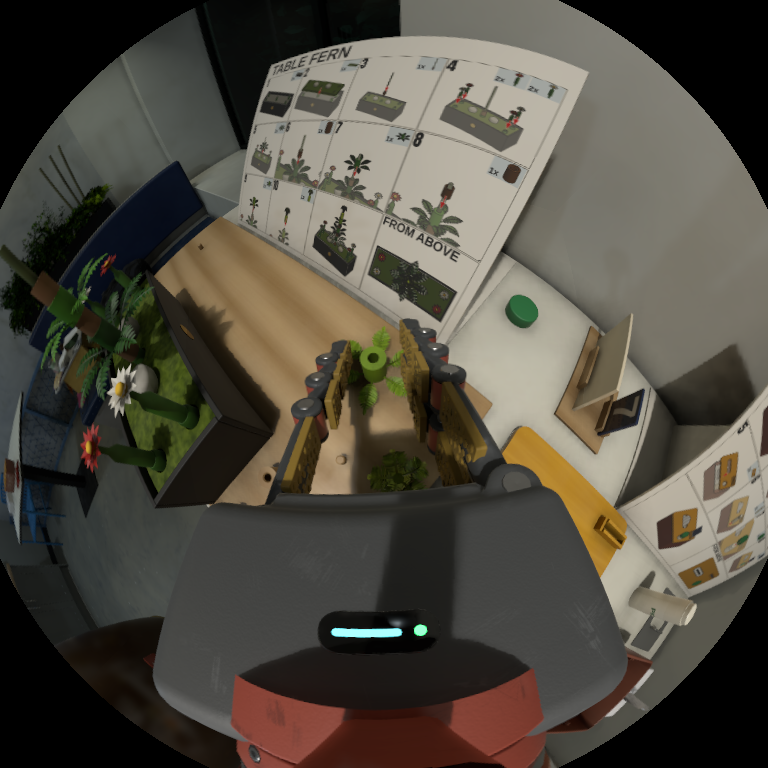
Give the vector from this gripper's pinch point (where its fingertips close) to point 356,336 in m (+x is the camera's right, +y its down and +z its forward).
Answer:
(-0.021, -0.031, 0.074)

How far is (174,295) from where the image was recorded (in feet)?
0.92

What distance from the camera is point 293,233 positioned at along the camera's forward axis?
275mm

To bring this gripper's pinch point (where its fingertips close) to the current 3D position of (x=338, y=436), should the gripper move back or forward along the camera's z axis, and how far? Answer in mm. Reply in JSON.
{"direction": "forward", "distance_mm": 43}

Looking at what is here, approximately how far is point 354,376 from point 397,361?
40mm

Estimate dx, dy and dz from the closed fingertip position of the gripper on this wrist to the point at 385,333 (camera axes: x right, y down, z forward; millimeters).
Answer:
(7, -31, 60)

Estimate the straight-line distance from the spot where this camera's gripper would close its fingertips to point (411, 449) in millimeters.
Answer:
84

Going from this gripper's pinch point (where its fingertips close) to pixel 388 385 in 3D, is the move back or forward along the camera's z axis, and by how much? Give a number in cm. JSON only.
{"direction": "forward", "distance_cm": 4.7}

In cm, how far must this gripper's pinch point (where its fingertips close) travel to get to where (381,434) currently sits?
7.2

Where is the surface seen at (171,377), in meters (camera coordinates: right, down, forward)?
(-0.170, -0.005, 0.154)

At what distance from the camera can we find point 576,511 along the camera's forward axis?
0.17 meters

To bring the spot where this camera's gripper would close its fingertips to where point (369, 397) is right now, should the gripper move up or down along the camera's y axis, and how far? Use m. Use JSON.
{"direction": "down", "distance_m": 0.026}

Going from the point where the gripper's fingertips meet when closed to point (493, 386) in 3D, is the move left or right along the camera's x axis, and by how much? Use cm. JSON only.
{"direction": "right", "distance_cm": 11.2}

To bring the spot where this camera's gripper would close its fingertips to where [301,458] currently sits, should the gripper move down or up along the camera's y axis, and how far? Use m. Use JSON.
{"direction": "down", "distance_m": 0.042}

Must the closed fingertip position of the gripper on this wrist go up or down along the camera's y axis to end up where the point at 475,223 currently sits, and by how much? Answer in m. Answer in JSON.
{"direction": "up", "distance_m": 0.108}

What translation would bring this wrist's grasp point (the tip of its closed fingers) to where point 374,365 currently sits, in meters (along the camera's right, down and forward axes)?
(-0.002, 0.001, 0.031)

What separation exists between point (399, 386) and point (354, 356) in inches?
1.93

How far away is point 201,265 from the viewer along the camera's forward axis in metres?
0.30

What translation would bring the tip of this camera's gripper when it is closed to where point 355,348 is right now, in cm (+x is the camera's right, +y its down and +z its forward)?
(-2.0, -1.7, 5.7)

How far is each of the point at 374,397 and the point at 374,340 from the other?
0.05 metres
